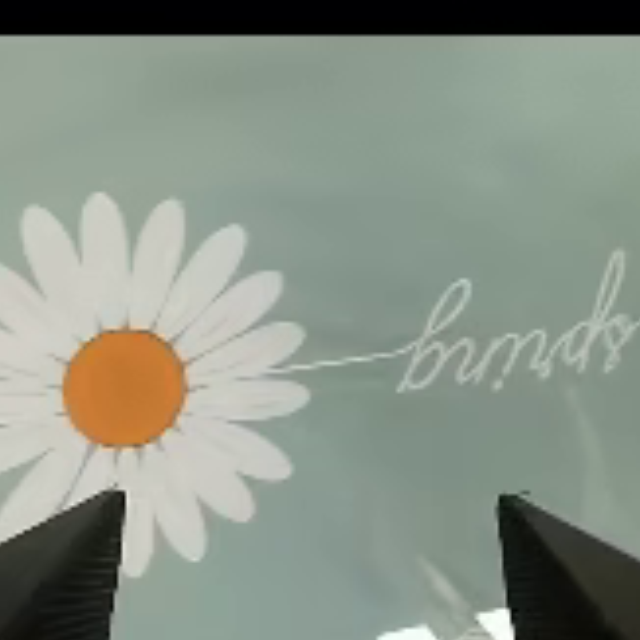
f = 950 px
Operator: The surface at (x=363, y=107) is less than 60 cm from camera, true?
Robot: Yes.
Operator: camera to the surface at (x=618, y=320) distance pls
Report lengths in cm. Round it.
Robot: Approx. 36 cm.
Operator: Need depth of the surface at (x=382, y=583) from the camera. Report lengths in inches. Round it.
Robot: Approx. 13 in.
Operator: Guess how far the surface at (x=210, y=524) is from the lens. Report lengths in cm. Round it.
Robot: Approx. 31 cm.
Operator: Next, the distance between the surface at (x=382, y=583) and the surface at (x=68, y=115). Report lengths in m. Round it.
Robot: Approx. 0.19 m.
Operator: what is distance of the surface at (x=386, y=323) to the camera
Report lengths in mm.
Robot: Approx. 326 mm.
